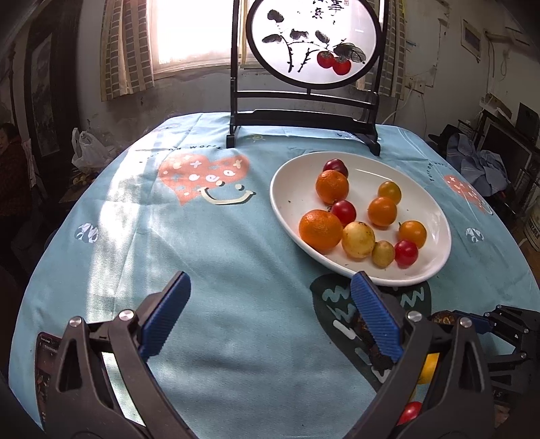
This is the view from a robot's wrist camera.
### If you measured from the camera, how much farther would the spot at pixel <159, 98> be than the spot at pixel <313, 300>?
29.0 in.

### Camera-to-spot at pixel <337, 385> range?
4.6 in.

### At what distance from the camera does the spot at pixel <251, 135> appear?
18.1 in.

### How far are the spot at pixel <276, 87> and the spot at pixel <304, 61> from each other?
25.8 in.

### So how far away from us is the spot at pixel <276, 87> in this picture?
37.0 in.

